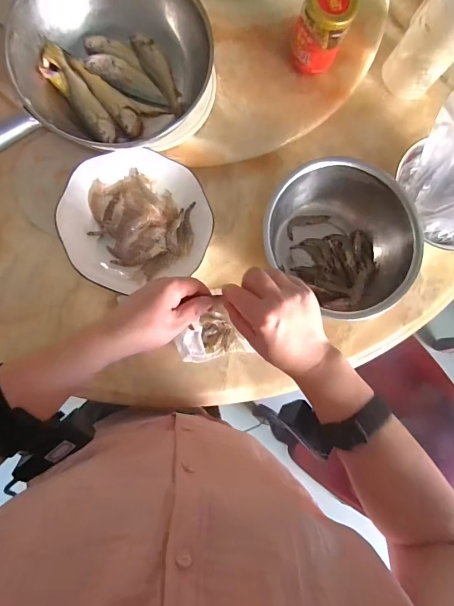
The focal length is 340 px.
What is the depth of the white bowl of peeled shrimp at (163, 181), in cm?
47.1
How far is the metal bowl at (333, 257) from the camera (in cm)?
48.0
